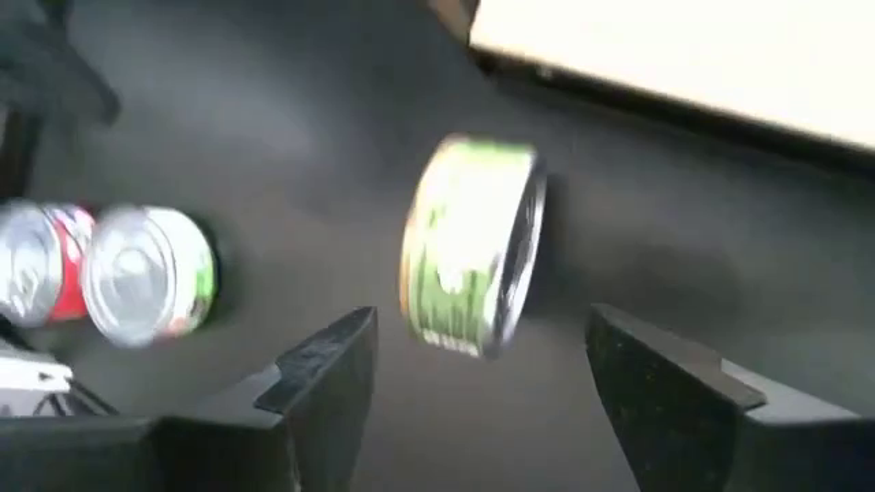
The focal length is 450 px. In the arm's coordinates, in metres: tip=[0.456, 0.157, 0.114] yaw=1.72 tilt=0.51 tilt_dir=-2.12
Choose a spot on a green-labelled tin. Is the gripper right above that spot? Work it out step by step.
Green-labelled tin: at (469, 250)
Spot straight below the gripper: (558, 278)
Gap right in the picture: about -0.018 m
Gap up in the picture: about 0.016 m
Picture right, in the arm's axes = (cos(yaw), sin(yaw)) = (cos(1.72), sin(1.72)) = (-0.149, 0.989)
Picture up, in the arm's axes = (-sin(yaw), cos(yaw)) = (-0.989, -0.149)
Move = gap right * picture right + gap up * picture up = -0.018 * (-0.149, 0.989) + 0.016 * (-0.989, -0.149) = (-0.013, -0.020) m
Target = tip + move = (0.456, 0.157) + (-0.013, -0.020) = (0.443, 0.137) m
Distance to move = sqrt((-0.013)^2 + (-0.020)^2) = 0.024 m
Lined up (within 0.02 m)? 0.024 >= 0.02, so no
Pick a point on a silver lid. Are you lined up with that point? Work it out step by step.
Silver lid: at (32, 261)
Spot straight below the gripper: (558, 278)
Gap right in the picture: about -0.348 m
Gap up in the picture: about 0.002 m
Picture right, in the arm's axes = (cos(yaw), sin(yaw)) = (cos(1.72), sin(1.72)) = (-0.149, 0.989)
Picture up, in the arm's axes = (-sin(yaw), cos(yaw)) = (-0.989, -0.149)
Move = gap right * picture right + gap up * picture up = -0.348 * (-0.149, 0.989) + 0.002 * (-0.989, -0.149) = (0.050, -0.344) m
Target = tip + move = (0.456, 0.157) + (0.050, -0.344) = (0.506, -0.187) m
Distance to move = sqrt(0.050^2 + (-0.344)^2) = 0.348 m
Lined up (within 0.02 m)? 0.348 >= 0.02, so no
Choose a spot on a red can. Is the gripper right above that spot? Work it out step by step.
Red can: at (44, 230)
Spot straight below the gripper: (558, 278)
Gap right in the picture: about -0.336 m
Gap up in the picture: about 0.023 m
Picture right, in the arm's axes = (cos(yaw), sin(yaw)) = (cos(1.72), sin(1.72)) = (-0.149, 0.989)
Picture up, in the arm's axes = (-sin(yaw), cos(yaw)) = (-0.989, -0.149)
Move = gap right * picture right + gap up * picture up = -0.336 * (-0.149, 0.989) + 0.023 * (-0.989, -0.149) = (0.027, -0.336) m
Target = tip + move = (0.456, 0.157) + (0.027, -0.336) = (0.483, -0.179) m
Distance to move = sqrt(0.027^2 + (-0.336)^2) = 0.337 m
Lined up (within 0.02 m)? 0.337 >= 0.02, so no
